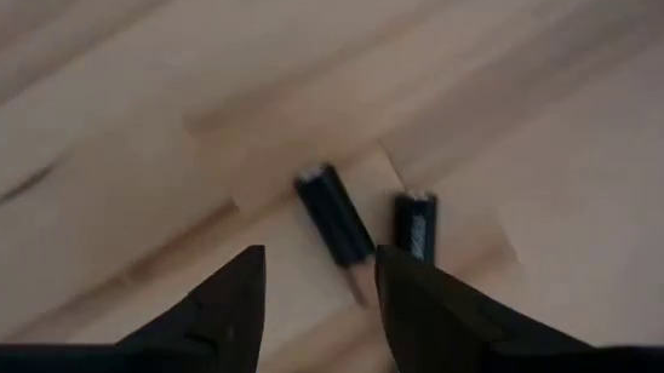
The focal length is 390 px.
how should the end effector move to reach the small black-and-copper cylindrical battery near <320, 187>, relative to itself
0.2 centimetres right / 1.6 centimetres up / 1.9 centimetres forward
